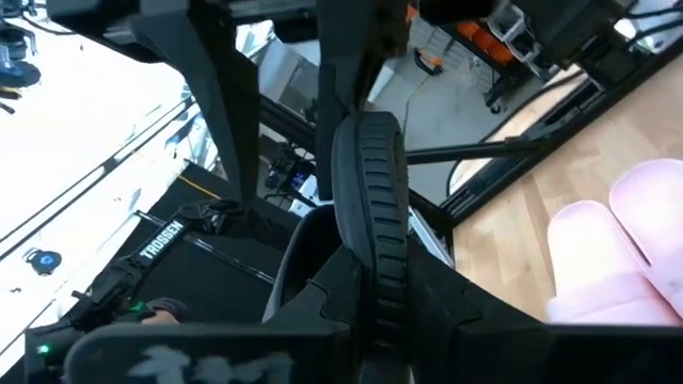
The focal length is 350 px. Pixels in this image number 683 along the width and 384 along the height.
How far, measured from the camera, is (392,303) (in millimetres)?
83

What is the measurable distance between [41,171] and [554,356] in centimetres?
405.3

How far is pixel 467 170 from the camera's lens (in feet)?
2.39

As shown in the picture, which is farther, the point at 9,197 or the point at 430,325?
the point at 9,197

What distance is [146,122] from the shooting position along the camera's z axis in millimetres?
3829

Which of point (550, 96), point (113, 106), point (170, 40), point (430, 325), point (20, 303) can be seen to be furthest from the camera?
point (113, 106)

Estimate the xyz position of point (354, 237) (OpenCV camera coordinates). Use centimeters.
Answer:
(0.3, 1.1, 9.1)

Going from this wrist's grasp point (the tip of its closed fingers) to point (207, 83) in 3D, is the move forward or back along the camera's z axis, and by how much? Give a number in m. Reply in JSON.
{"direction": "forward", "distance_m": 0.023}

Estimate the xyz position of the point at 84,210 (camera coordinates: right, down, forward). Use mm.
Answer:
(-2415, 155, 3201)

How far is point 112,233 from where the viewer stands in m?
3.22

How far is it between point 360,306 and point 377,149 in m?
0.05

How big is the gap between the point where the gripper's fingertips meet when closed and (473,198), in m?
0.58

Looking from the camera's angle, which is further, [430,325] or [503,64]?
[503,64]

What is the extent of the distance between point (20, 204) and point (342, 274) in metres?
4.10

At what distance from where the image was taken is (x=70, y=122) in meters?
3.07

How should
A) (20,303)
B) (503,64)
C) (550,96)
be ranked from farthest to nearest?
1. (20,303)
2. (503,64)
3. (550,96)

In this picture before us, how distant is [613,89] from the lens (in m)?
0.48

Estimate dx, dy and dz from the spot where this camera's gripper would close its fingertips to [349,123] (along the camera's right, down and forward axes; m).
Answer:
(-0.008, -0.041, 0.002)

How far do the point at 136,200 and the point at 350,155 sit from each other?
12.826 feet

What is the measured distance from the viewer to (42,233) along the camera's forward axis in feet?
9.85

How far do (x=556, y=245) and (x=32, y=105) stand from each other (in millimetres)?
3565

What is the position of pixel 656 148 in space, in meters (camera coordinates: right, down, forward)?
(0.358, -0.052, 0.390)

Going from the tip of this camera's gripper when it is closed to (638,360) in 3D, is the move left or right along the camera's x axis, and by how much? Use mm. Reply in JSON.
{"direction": "right", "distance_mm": 20}

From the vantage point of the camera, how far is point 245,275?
2117 millimetres

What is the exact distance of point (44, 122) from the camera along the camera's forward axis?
2.83 m

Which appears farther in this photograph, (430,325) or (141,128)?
(141,128)

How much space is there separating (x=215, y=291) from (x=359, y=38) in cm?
214.0
